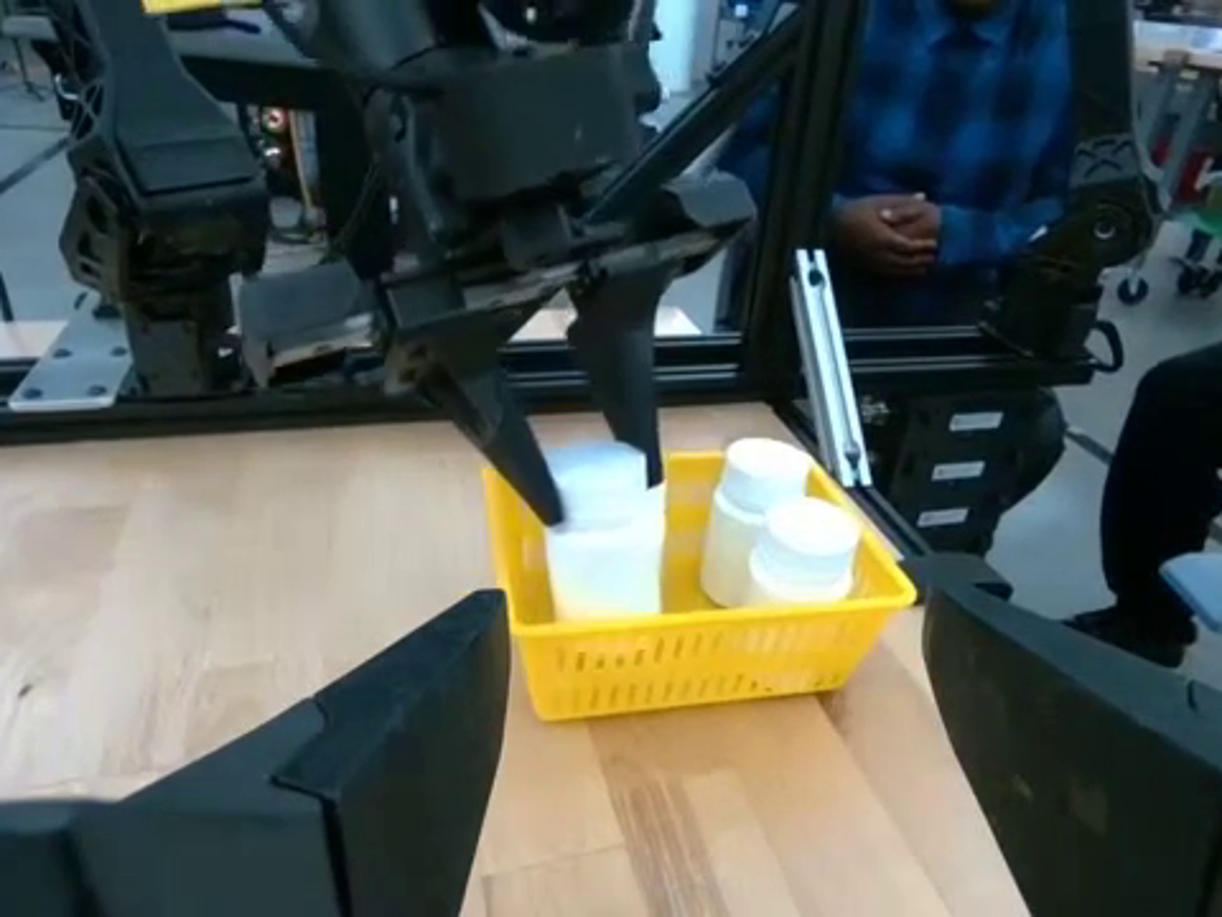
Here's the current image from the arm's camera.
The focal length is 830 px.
<question>Is the width of the cap near (767, 467) larger than 15 mm? Answer yes or no.</question>
<answer>Yes</answer>
<question>When the cap near (767, 467) is moved to the basket near (706, 653), is the motion up or down in the image?</question>
<answer>Down</answer>
<question>Is the 25 mm opening of the gripper too small for the pill bottle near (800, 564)? Answer yes or no.</question>
<answer>Yes</answer>
<question>From the pill bottle near (800, 564) to the cap near (767, 467): what is the 3D move in camera-relative left/right, up/down and forward/back?</question>
<answer>Left by 5 mm, then up by 36 mm, then forward by 45 mm</answer>
